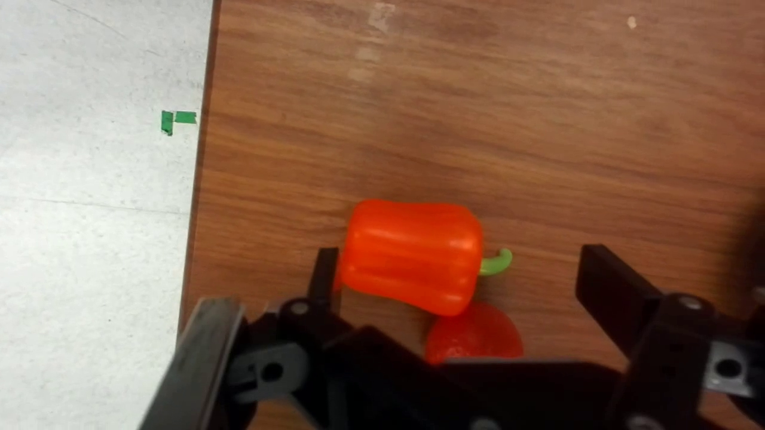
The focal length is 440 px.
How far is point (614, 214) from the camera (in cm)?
21.6
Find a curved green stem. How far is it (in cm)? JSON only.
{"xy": [495, 264], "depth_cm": 18.5}
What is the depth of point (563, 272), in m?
0.218
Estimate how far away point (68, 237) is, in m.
0.903
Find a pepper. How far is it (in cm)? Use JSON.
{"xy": [413, 261], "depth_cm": 17.4}
